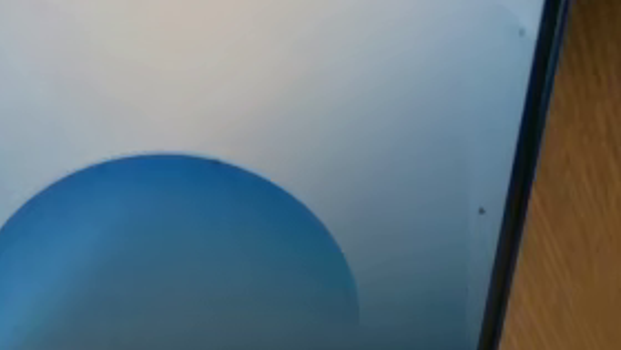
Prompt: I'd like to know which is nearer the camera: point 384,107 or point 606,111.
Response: point 384,107

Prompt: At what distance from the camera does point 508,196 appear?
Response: roughly 79 mm

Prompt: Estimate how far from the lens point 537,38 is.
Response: roughly 74 mm

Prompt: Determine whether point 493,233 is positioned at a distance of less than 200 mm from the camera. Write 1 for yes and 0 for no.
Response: 1

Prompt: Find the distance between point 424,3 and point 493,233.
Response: roughly 25 mm

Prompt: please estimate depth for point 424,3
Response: roughly 72 mm

